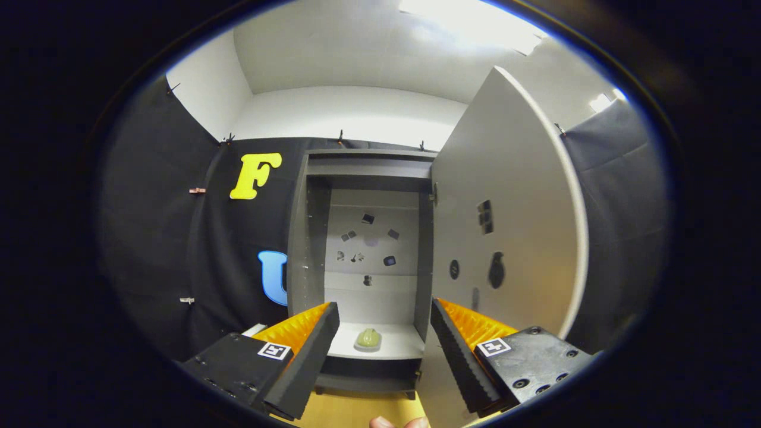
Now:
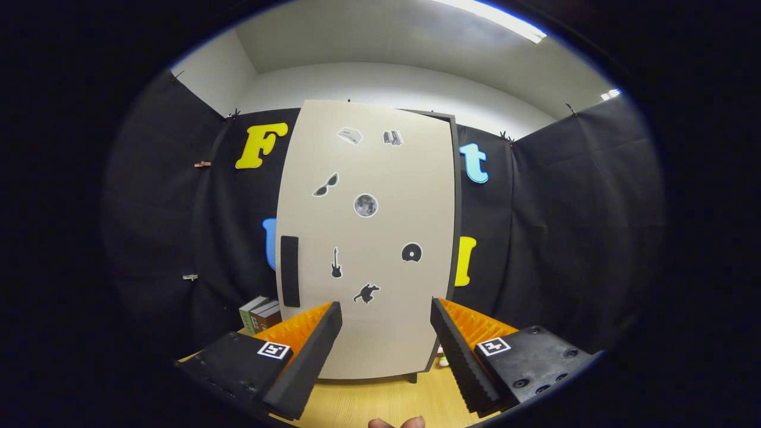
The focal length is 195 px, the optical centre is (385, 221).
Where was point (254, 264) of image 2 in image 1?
[251, 293]
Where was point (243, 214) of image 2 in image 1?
[238, 245]
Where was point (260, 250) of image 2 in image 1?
[256, 281]
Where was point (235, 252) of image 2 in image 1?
[231, 282]
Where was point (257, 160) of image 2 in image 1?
[252, 192]
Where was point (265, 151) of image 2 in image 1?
[259, 182]
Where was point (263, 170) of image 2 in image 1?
[258, 202]
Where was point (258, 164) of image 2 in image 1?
[253, 195]
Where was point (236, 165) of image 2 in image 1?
[231, 195]
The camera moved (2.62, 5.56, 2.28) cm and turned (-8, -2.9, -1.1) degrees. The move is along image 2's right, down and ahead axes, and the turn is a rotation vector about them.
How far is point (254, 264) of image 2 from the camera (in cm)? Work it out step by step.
Match in image 1: (251, 293)
Lens distortion: too large to triangulate
Depth by eye ≈ 83.5 cm
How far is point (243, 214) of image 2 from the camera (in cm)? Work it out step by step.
Match in image 1: (238, 245)
Lens distortion: too large to triangulate
Depth by eye ≈ 86.4 cm
